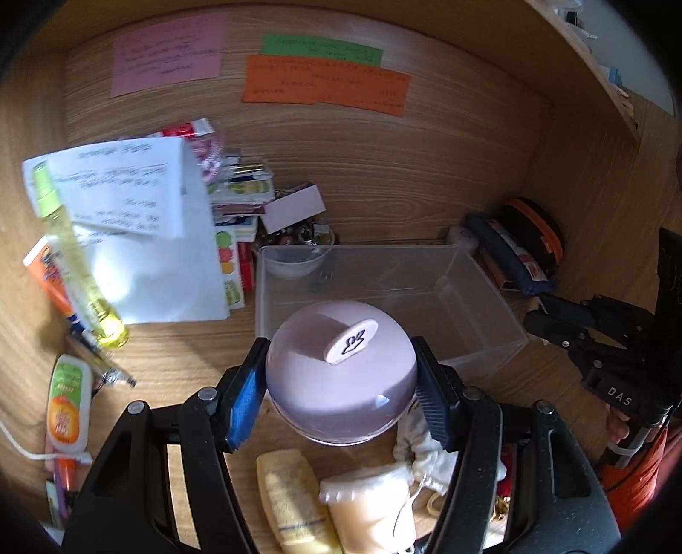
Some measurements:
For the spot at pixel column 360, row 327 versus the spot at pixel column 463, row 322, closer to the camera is the spot at pixel column 360, row 327.
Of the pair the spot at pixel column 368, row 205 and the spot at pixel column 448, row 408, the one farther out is the spot at pixel column 368, row 205.
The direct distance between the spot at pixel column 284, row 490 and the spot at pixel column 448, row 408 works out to 5.7 in.
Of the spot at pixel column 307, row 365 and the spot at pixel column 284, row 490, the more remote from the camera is the spot at pixel column 284, row 490.
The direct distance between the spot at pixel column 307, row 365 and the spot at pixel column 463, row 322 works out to 10.8 in.
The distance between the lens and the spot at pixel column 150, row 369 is 7.8 in.
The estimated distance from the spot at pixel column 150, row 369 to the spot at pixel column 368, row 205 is 14.2 in.
